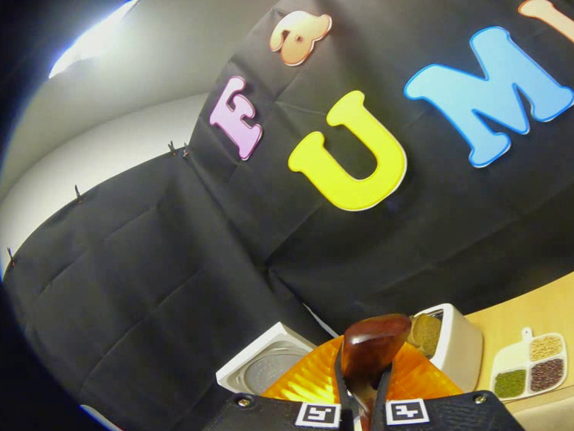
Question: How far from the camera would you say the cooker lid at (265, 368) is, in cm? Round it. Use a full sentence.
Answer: The cooker lid at (265, 368) is at a depth of 39 centimetres.

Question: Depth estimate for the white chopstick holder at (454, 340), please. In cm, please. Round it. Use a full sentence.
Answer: The distance between the lens and the white chopstick holder at (454, 340) is 31 centimetres.

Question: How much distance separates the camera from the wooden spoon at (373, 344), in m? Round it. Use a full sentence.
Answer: The camera sees the wooden spoon at (373, 344) at a depth of 0.08 metres.

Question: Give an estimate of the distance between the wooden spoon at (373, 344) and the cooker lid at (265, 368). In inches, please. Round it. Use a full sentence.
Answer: The wooden spoon at (373, 344) and the cooker lid at (265, 368) are 17 inches apart.

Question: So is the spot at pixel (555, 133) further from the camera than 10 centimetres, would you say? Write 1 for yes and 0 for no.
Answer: 1

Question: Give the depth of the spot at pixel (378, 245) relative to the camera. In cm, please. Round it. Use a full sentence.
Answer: The spot at pixel (378, 245) appears at a camera distance of 68 centimetres.

